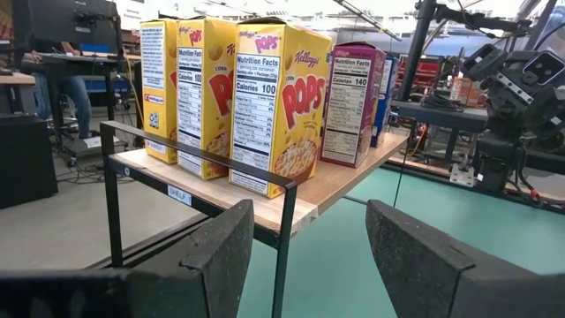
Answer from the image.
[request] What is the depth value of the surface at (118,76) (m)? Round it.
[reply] 3.53 meters
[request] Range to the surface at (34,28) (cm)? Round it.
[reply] 278 centimeters
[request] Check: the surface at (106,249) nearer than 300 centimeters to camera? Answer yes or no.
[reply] yes
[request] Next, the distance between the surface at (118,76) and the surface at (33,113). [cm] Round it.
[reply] 113 centimeters
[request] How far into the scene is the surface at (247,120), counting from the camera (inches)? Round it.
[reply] 8 inches
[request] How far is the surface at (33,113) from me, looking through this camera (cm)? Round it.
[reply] 263 centimeters
